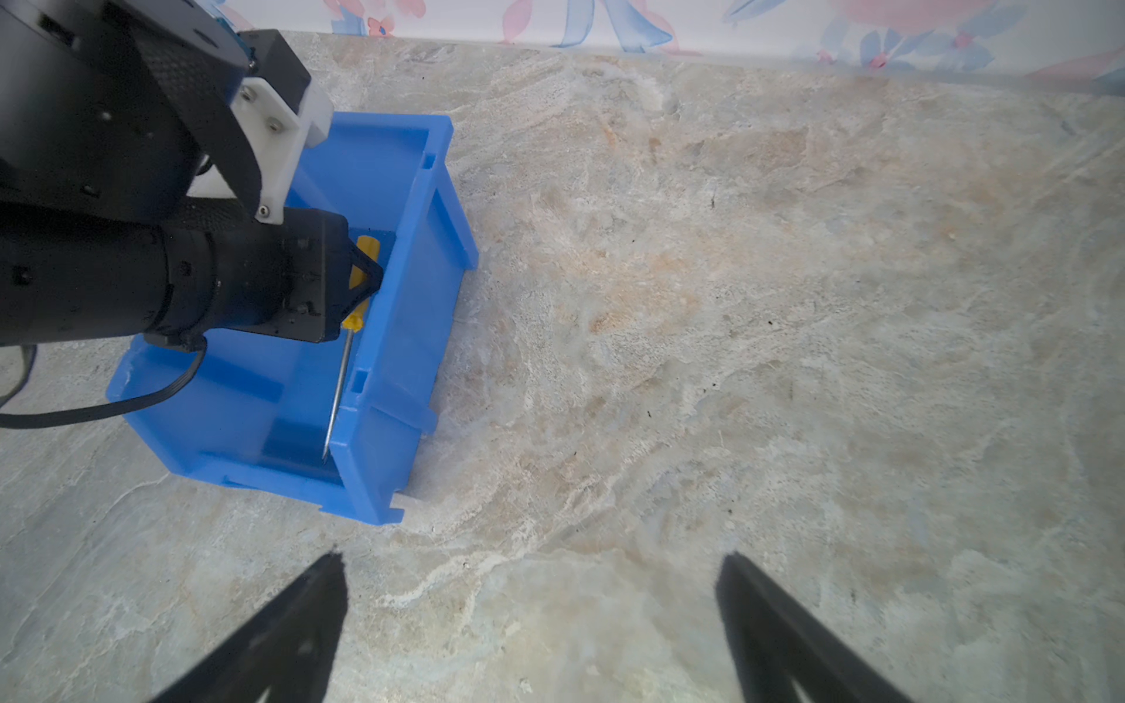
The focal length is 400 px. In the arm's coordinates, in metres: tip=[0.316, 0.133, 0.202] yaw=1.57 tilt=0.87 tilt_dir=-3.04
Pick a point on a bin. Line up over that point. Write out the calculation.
Bin: at (413, 340)
Going straight down, the gripper lands at: (568, 540)
Offset right in the image ≈ -0.097 m
Offset up in the image ≈ 0.116 m
Image right, in the arm's axes = (cos(yaw), sin(yaw)) = (cos(1.57), sin(1.57)) = (0.001, 1.000)
Image up, in the arm's axes = (-sin(yaw), cos(yaw)) = (-1.000, 0.001)
Move = offset right × image right + offset up × image up = -0.097 × (0.001, 1.000) + 0.116 × (-1.000, 0.001) = (-0.116, -0.097) m
Target = tip + move = (0.316, 0.133) + (-0.116, -0.097) = (0.200, 0.036) m
Distance to move = √((-0.116)² + (-0.097)²) = 0.151 m
Already lined up (within 0.02 m)? 0.151 ≥ 0.02, so no
